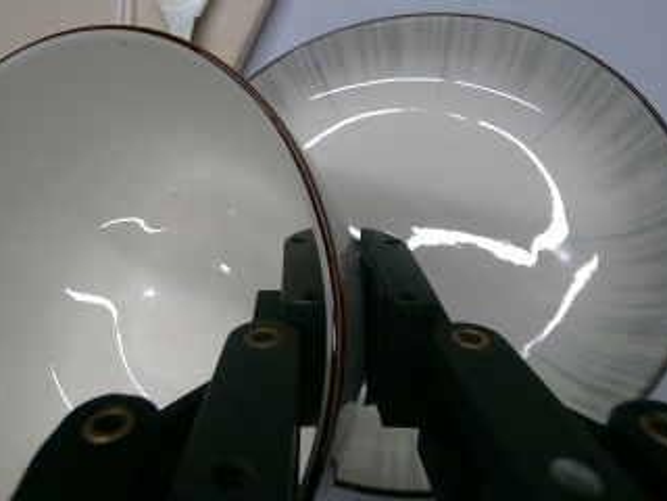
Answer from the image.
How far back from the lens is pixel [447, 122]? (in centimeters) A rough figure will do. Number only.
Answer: 20
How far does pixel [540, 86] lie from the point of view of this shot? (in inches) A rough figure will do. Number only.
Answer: 7
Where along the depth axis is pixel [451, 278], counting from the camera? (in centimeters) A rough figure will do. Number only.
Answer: 17
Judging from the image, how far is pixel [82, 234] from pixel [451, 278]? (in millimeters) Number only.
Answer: 141
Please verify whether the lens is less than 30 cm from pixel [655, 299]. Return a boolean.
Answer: True
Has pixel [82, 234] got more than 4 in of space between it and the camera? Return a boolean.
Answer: True
